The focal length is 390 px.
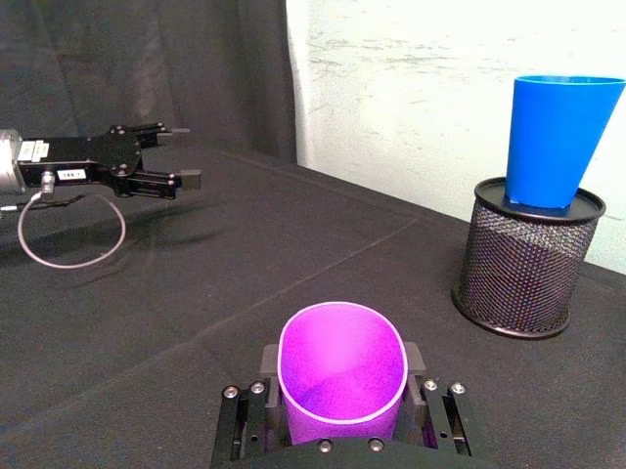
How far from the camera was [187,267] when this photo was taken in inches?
15.29

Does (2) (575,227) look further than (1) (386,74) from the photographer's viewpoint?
No

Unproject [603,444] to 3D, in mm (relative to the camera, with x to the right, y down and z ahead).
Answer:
(161, 116, 212)

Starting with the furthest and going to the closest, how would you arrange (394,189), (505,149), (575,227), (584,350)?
(394,189), (505,149), (584,350), (575,227)

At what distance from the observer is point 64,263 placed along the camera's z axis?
396mm

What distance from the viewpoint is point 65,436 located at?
0.22 m

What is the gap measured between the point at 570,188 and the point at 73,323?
38.8cm

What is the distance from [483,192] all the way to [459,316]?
101mm

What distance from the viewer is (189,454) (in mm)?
211

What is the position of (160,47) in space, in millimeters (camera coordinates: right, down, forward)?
(-302, -374, 761)

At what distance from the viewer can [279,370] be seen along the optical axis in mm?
144

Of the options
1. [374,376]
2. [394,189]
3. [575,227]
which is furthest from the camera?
[394,189]

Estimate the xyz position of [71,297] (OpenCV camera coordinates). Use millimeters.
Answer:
(-217, 57, 345)

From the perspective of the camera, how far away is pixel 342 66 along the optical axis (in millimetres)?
900

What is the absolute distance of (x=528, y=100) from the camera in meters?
0.24

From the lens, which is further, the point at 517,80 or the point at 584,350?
the point at 584,350

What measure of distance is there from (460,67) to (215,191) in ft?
1.57

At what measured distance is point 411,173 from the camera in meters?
0.84

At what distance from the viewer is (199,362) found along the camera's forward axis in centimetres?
27.4

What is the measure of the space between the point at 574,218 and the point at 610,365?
10.8cm

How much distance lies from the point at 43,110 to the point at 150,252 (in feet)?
1.51

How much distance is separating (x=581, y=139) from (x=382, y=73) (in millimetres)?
643

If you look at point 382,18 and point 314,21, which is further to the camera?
point 314,21
